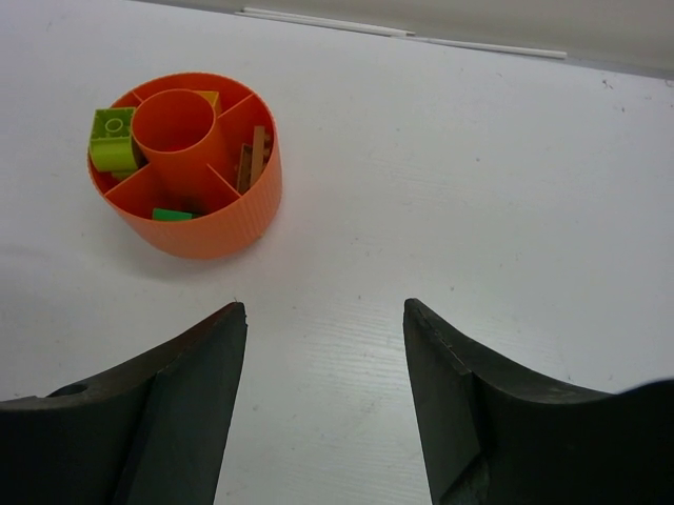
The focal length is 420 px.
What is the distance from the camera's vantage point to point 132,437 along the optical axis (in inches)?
2.68

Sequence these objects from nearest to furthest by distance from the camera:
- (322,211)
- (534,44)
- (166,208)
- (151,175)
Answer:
1. (151,175)
2. (166,208)
3. (322,211)
4. (534,44)

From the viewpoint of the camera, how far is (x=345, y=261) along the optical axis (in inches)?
15.54

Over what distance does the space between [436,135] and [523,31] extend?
21.8 centimetres

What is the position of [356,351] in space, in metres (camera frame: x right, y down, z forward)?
(0.015, 0.083, 0.360)

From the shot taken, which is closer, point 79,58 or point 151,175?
point 151,175

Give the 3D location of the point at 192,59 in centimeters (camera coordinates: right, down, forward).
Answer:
(-17.7, -23.6, 49.7)

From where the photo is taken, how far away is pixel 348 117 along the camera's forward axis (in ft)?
1.535

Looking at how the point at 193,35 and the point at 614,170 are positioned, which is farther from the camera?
the point at 193,35

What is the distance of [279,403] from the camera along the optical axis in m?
0.340

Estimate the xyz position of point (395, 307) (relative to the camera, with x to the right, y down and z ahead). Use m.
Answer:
(0.051, 0.047, 0.378)

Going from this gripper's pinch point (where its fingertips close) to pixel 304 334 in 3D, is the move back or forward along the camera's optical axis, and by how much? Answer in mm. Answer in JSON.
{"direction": "forward", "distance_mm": 215}

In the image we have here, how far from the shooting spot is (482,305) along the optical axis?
381 millimetres

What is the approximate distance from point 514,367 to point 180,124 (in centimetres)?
32.6

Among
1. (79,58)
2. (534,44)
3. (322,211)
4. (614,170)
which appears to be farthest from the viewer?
(534,44)

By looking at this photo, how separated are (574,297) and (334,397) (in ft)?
0.795

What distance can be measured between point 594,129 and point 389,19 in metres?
0.294

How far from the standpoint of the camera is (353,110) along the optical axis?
0.472m

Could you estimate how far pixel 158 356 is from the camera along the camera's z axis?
95 mm

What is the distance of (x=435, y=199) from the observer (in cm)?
42.7

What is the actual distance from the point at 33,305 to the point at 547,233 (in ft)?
1.601

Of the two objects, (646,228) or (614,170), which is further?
(614,170)

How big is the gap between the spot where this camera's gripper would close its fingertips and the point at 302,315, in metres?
0.227

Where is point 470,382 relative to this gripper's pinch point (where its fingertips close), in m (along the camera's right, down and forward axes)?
(0.029, 0.004, -0.073)

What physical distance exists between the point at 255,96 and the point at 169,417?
315 millimetres

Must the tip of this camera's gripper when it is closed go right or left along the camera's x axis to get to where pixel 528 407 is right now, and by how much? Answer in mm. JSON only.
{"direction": "right", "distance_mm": 29}

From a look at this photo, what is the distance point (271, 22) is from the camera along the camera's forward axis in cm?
53.0
